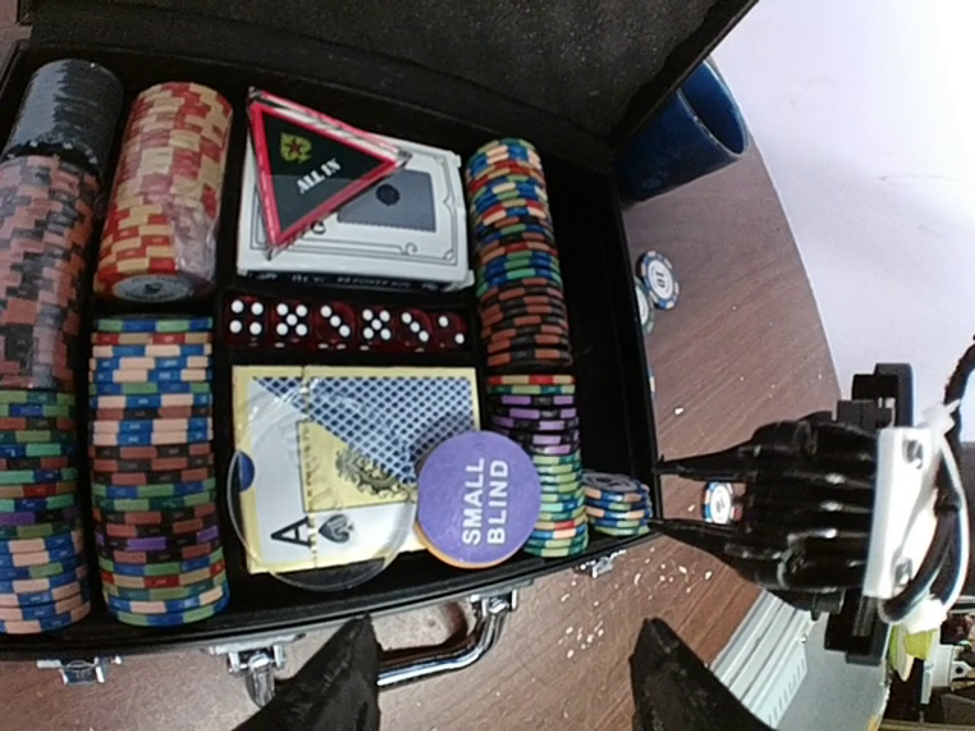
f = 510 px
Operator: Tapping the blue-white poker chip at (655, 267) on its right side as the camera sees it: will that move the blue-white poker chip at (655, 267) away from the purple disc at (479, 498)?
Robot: no
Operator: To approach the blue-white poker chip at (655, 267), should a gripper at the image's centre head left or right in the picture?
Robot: right
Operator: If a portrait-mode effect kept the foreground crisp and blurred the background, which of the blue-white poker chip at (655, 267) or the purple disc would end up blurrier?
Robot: the blue-white poker chip
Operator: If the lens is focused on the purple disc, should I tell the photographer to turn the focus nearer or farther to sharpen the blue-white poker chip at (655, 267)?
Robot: farther
